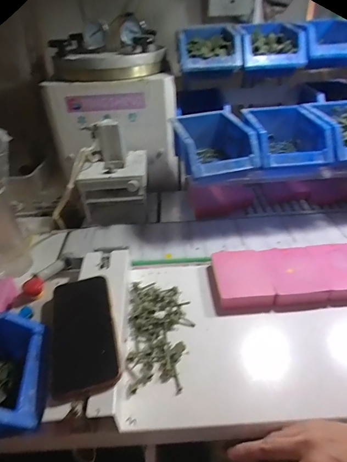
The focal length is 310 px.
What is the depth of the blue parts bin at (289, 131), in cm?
57.8
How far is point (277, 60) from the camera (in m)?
0.66
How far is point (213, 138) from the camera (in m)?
0.55
